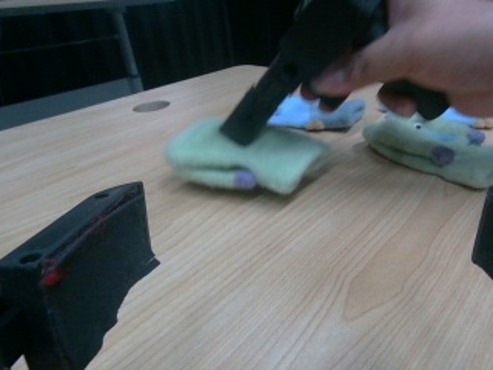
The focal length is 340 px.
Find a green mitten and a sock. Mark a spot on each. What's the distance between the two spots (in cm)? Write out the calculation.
Green mitten: pixel (217, 164), depth ≈ 23.8 cm
Sock: pixel (299, 114), depth ≈ 36.6 cm
Gap in the image plane ≈ 9.0 cm
Depth gap = 36.6 − 23.8 = 12.8 cm
Distance = √(gap in the image plane² + depth gap²) = √(9.0² + 12.8²) = 15.6 cm
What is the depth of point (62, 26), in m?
1.445
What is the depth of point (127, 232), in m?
0.081
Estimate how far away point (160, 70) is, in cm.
173.3
